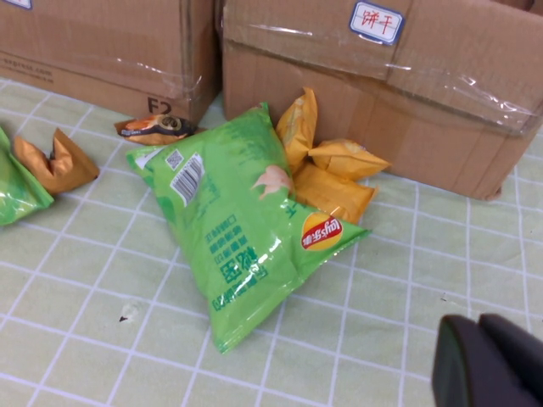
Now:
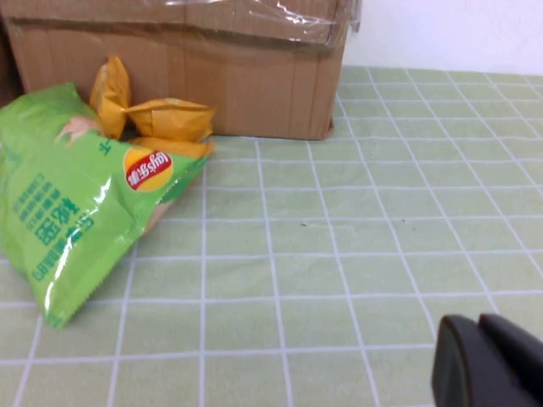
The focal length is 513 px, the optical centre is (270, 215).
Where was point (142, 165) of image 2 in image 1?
[317, 231]
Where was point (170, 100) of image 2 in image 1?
[349, 146]
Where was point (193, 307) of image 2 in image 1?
[328, 359]
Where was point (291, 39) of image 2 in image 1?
[486, 118]
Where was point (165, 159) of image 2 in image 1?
[337, 227]
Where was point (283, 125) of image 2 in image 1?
[449, 180]
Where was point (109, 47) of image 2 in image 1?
[308, 81]
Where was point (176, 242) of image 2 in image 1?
[325, 286]
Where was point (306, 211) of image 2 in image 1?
[449, 283]
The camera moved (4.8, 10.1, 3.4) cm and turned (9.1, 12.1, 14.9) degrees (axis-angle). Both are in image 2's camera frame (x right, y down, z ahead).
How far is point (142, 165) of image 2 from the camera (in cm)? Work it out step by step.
Match in image 1: (317, 231)
Lens distortion: small
Without the rotation = (317, 231) rotated by (-9.1, -12.1, -14.9) degrees = (222, 314)
Parallax in y = 314 − 165 = 149 px
Pixels from centre = 314 − 215 = 99 px
Depth = (focal length × move down − pixels from centre × move ahead) ÷ parallax = (513 × 10.1 − 99 × 3.4) ÷ 149 = (5181.3 − 336.6) ÷ 149 = 4844.7 ÷ 149 = 32.5 cm
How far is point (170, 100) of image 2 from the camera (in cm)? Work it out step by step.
Match in image 1: (349, 146)
Lens distortion: small
Without the rotation = (349, 146) rotated by (-9.1, -12.1, -14.9) degrees = (231, 224)
Parallax in y = 224 − 100 = 124 px
Pixels from centre = 224 − 215 = 9 px
Depth = (focal length × move down − pixels from centre × move ahead) ÷ parallax = (513 × 10.1 − 9 × 3.4) ÷ 124 = (5181.3 − 30.6) ÷ 124 = 5150.7 ÷ 124 = 41.5 cm
